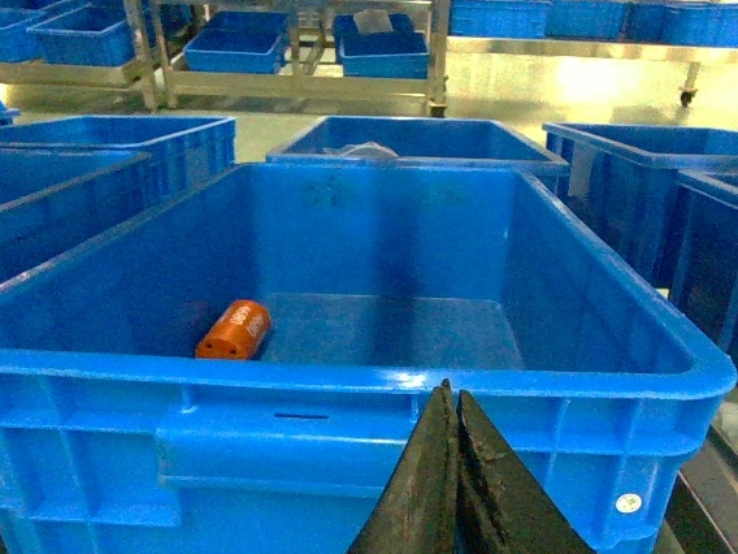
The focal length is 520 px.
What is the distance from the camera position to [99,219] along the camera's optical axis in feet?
1.686

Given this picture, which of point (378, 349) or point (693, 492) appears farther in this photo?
point (378, 349)

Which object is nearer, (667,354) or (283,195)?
(667,354)

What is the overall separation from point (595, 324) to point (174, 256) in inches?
12.35

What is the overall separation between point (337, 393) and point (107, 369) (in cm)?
8.3

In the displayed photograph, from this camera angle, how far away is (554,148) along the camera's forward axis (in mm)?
946

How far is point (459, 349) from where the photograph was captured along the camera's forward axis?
1.708 feet

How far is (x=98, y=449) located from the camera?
212 millimetres

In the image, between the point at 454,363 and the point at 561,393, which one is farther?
the point at 454,363

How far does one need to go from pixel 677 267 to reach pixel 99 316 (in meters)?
0.575

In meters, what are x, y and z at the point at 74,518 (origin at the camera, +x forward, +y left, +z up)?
(0.222, 0.123, -0.101)

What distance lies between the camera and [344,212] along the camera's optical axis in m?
0.593

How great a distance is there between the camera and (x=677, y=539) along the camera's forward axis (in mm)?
319

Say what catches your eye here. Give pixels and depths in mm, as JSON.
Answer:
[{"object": "small orange ribbed plastic cap", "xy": [234, 329], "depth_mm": 473}, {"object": "large bright-blue plastic crate", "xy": [354, 397], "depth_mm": 186}]

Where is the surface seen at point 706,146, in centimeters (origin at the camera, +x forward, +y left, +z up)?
(97.6, -65.1, 25.3)

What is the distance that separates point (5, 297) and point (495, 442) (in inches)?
9.95

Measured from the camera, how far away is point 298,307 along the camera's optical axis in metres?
0.601

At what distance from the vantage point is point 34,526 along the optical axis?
0.743ft
